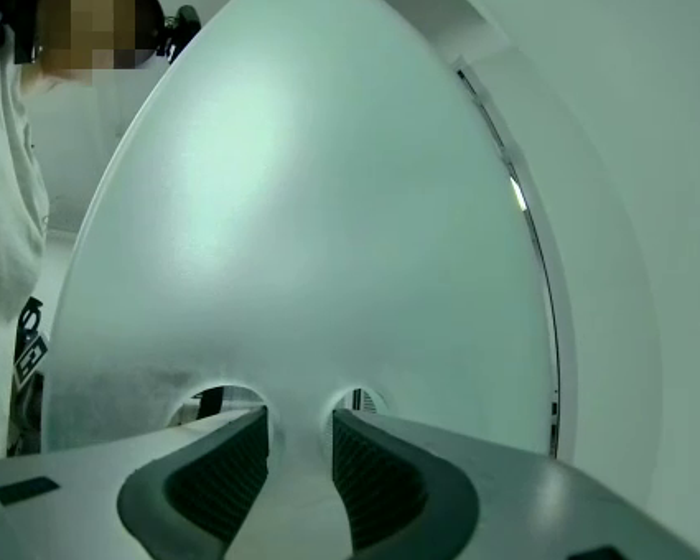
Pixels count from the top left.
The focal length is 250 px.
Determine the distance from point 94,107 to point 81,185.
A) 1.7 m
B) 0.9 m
A
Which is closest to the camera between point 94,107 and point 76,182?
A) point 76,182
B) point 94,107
B
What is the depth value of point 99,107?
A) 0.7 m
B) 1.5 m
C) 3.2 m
B
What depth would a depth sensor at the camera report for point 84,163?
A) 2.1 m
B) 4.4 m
A
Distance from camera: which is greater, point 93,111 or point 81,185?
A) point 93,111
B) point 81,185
B
